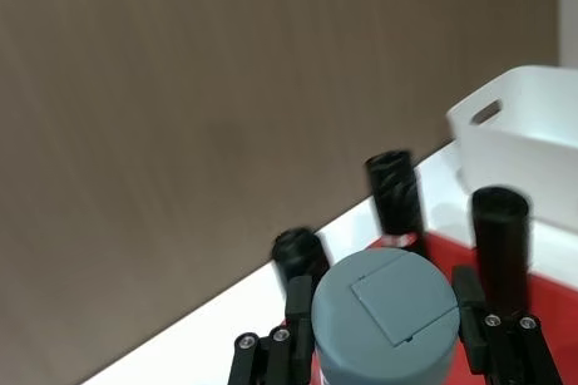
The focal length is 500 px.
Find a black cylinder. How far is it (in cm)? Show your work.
Location: (395, 192)
Edges: (376, 210), (419, 201)
Size in pixels = √((419 − 376)² + (210 − 201)²) = 44 px
Real size ≈ 4.0 cm
Distance from the camera = focal length × real size ÷ size in pixels = 500 × 4.0 ÷ 44 = 45.5 cm
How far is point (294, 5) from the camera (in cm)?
55.3
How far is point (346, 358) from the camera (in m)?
0.163
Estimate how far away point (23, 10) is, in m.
0.394
